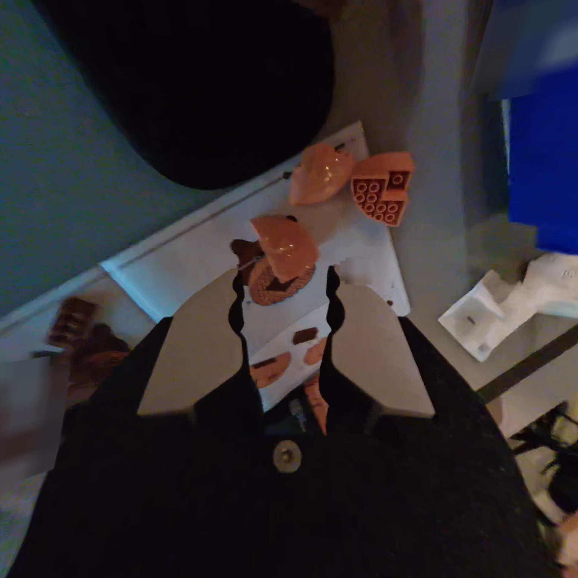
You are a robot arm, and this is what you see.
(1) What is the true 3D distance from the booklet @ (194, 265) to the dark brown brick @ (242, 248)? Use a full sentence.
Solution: The Euclidean distance from the booklet @ (194, 265) to the dark brown brick @ (242, 248) measures 3.5 cm.
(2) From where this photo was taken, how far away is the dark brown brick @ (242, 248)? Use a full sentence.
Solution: The camera sees the dark brown brick @ (242, 248) at a depth of 17.4 cm.
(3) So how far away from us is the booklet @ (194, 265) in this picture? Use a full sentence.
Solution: Relative to the camera, the booklet @ (194, 265) sits at a depth of 16.7 cm.
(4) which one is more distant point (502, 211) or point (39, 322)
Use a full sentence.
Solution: When point (502, 211) and point (39, 322) are compared by camera distance, the farther is point (502, 211).
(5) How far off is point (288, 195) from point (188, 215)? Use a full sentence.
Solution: The direct distance between point (188, 215) and point (288, 195) works out to 6.9 cm.
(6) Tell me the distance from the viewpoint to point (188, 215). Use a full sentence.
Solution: Along the camera's viewing axis, point (188, 215) is 15.6 cm out.
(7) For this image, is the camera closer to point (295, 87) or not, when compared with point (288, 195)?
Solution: Yes
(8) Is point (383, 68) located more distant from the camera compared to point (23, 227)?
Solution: Yes
